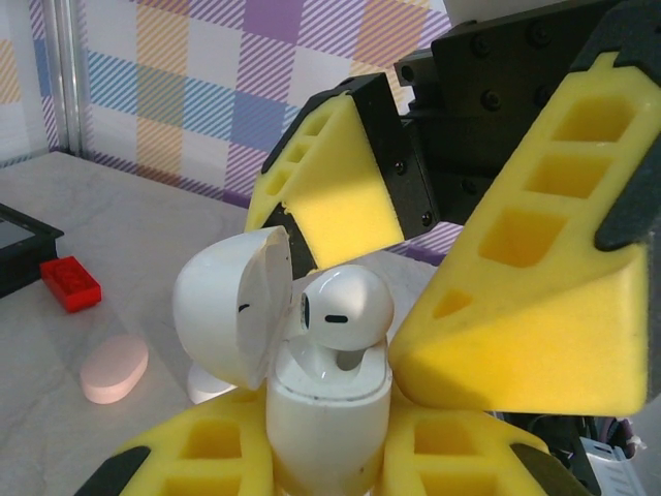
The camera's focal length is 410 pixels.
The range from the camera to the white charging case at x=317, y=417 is 0.061 metres.
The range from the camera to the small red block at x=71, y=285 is 0.393 metres.
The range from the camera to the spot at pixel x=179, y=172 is 0.750 metres.
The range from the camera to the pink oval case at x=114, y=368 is 0.323 metres.
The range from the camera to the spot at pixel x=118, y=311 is 0.408 metres.
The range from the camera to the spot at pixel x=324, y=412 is 0.060 metres.
